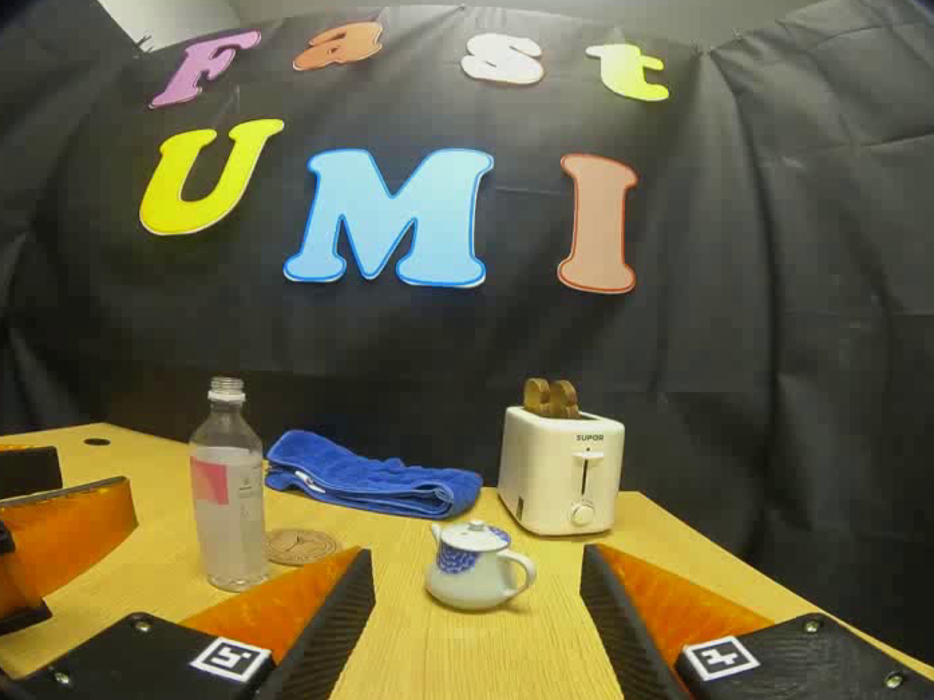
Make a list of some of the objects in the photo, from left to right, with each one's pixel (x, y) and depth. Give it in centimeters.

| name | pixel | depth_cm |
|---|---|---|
| colorful letter cutout | [163, 210] | 61.8 |
| clear plastic bottle | [226, 455] | 28.4 |
| round wooden coaster | [285, 546] | 37.9 |
| blue towel | [312, 463] | 63.7 |
| colorful letter cutout | [438, 198] | 69.6 |
| white and blue teapot | [469, 570] | 33.5 |
| colorful letter cutout | [497, 58] | 72.1 |
| white toaster | [557, 477] | 49.5 |
| colorful letter cutout | [596, 263] | 73.5 |
| colorful letter cutout | [622, 66] | 74.5 |

